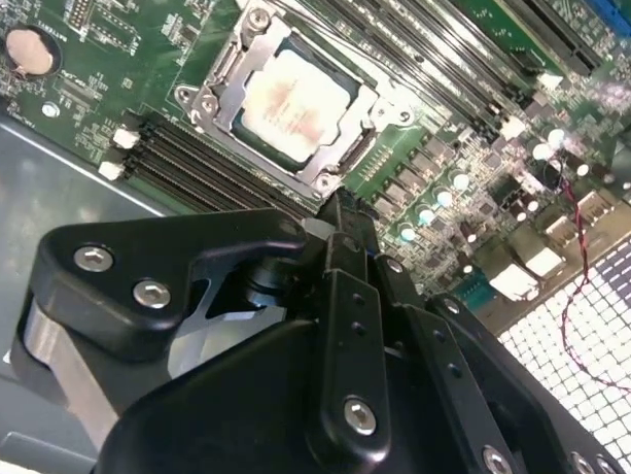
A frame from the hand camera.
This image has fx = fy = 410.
Where along the depth axis is point (x=156, y=37), counting from the camera?
a: 110 mm b: 186 mm
Answer: b
Measured from the camera, is point (x=511, y=431) farther than point (x=9, y=93)?
a: No b: Yes
Answer: a
How far is point (x=597, y=128) from where the picture was taken?
a: 203 mm b: 332 mm
Answer: a
Tell me the distance from the viewpoint to point (x=167, y=142).
a: 341 mm b: 211 mm
Answer: b
Give the depth of point (x=217, y=129) relative to the camera.
a: 206 mm b: 23 mm c: 99 mm d: 48 mm
Answer: a
